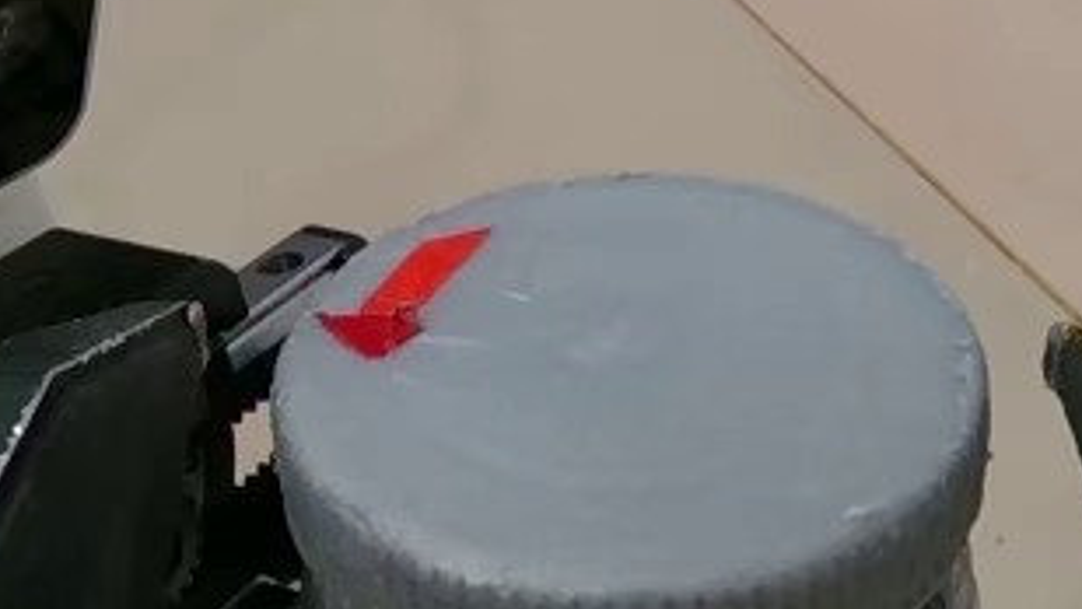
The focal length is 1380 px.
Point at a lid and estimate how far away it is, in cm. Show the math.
Pixel: (632, 376)
Edge pixels: (282, 470), (986, 406)
Size in pixels = √((986 − 282)² + (470 − 406)²) = 707 px
Actual size ≈ 4.7 cm
Distance = focal length × actual size ÷ size in pixels = 1380 × 4.7 ÷ 707 = 9.2 cm
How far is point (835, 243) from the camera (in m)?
0.105
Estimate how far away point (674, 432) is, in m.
0.090
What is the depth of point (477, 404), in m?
0.093
